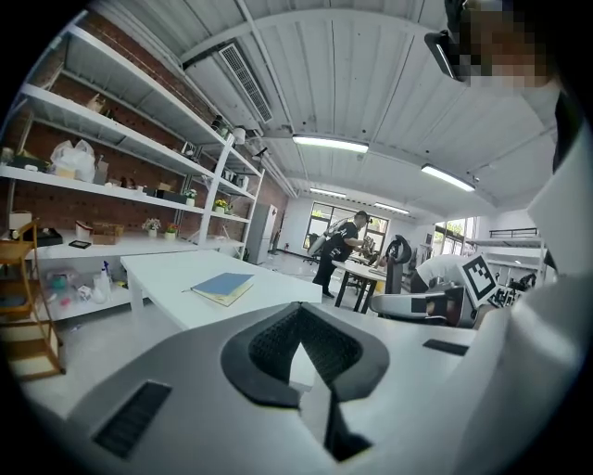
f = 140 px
What's the depth to point (267,200)? Give it in feet.
=> 14.0 feet.
Range to point (286,166)? Give it in feet.
=> 12.9 feet.
Does the notebook at (223,287) appear deeper in the image than the person at (338,246)?
=> No.
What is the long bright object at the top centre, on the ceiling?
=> A ceiling light
Give me the direct distance from the notebook at (223,287) to the person at (338,246). Give it in feet.
=> 5.9 feet.
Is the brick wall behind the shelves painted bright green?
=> No, the brick wall behind the shelves is reddish-brown.
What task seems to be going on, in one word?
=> Grasping
